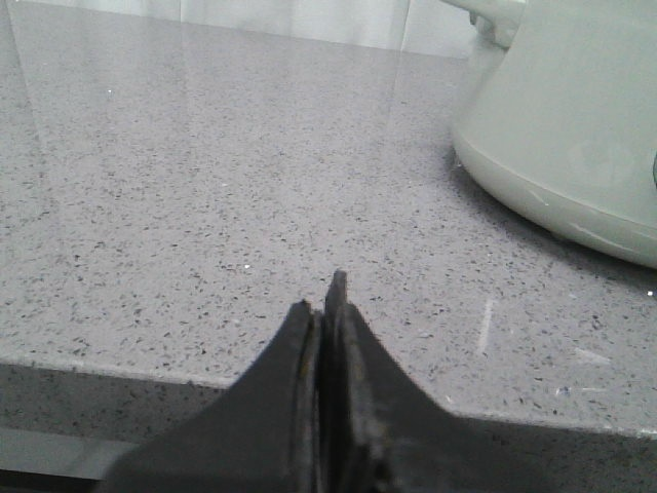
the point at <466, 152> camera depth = 31.4 centimetres
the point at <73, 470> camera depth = 19.5 centimetres
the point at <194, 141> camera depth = 36.1 centimetres
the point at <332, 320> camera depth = 11.8 centimetres
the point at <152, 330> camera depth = 19.6 centimetres
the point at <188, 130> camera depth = 37.7 centimetres
